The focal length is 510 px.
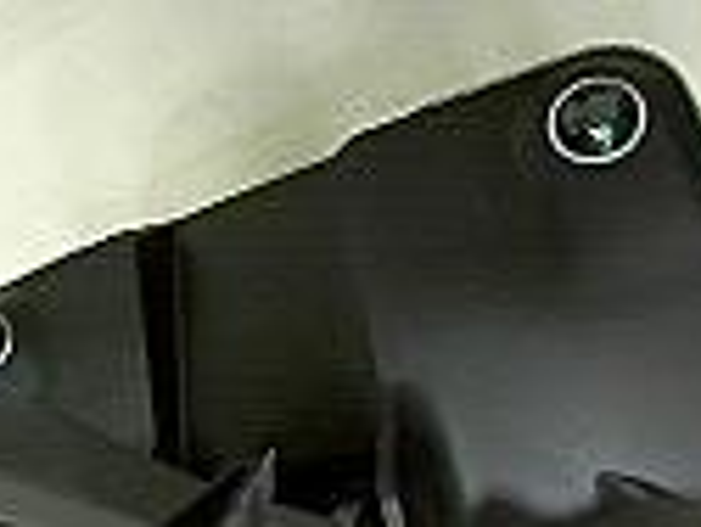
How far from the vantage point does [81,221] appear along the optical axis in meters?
0.81

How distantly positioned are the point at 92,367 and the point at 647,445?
411 mm

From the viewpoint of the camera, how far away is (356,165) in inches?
13.93

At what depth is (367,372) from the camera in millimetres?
356

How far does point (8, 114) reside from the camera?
866mm

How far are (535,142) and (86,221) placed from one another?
0.72 metres

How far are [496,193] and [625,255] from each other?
81mm

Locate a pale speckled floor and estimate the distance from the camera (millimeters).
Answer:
(137,126), 774 millimeters

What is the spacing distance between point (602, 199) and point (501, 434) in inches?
5.89

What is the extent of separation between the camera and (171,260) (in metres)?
0.46

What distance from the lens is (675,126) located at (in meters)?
0.29

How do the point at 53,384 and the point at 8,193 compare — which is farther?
the point at 8,193

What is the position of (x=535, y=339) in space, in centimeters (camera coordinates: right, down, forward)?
(10.9, 4.5, 29.7)

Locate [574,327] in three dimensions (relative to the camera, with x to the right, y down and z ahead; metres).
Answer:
(0.130, 0.037, 0.292)

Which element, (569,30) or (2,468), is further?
(569,30)

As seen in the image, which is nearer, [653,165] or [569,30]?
[653,165]

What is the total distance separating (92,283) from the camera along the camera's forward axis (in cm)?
44.7

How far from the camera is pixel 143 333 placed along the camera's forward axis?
0.42 metres
